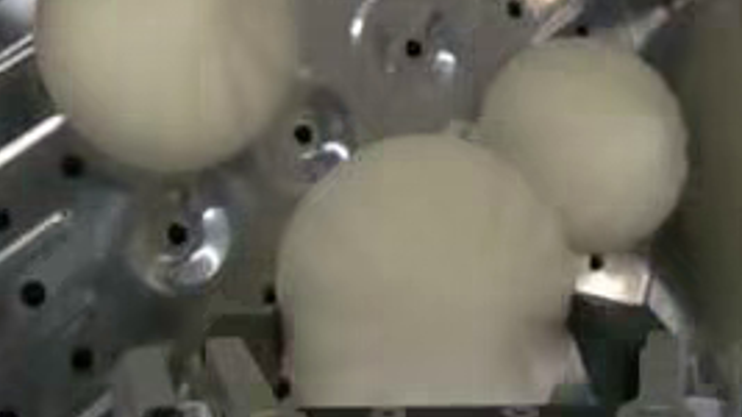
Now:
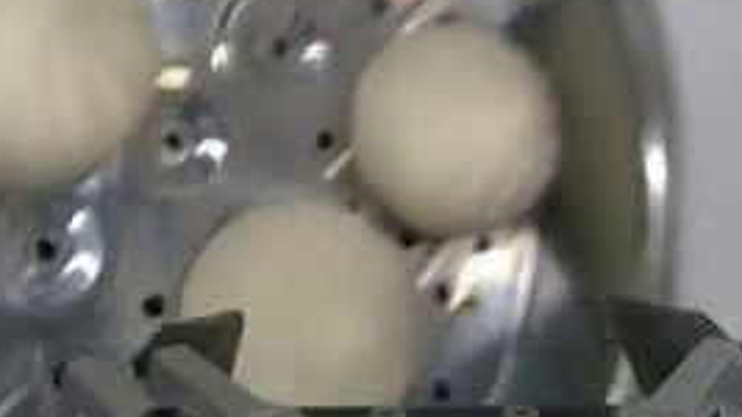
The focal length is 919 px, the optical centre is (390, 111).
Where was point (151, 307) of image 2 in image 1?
[269, 297]
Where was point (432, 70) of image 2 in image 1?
[561, 82]
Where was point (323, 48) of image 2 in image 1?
[457, 52]
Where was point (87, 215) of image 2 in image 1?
[218, 203]
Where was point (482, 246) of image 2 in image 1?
[595, 263]
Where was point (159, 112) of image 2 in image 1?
[293, 107]
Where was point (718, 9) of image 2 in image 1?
out of view
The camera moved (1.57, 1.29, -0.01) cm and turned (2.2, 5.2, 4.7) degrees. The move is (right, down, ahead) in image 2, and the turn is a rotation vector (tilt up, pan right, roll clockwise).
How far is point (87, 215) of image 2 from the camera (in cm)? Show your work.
In image 1: (218, 203)
Lens distortion: small
Without the rotation = (218, 203) rotated by (-2.2, -5.2, -4.7) degrees = (139, 259)
Parallax in x = 139 - 87 = 52 px
Pixels from centre = 139 - 390 = -251 px
Depth = (focal length * move right - pixels from centre * move ahead) / parallax = (919 * 1.57 - (-251) * (-0.01)) / 52 = (1442.83 - 2.51) / 52 = 1440.32 / 52 = 27.7 cm
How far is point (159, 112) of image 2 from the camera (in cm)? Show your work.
In image 1: (293, 107)
Lens distortion: small
Without the rotation = (293, 107) rotated by (-2.2, -5.2, -4.7) degrees = (209, 154)
Parallax in x = 209 - 159 = 50 px
Pixels from centre = 209 - 390 = -181 px
Depth = (focal length * move right - pixels from centre * move ahead) / parallax = (919 * 1.57 - (-181) * (-0.01)) / 50 = (1442.83 - 1.81) / 50 = 1441.02 / 50 = 28.8 cm
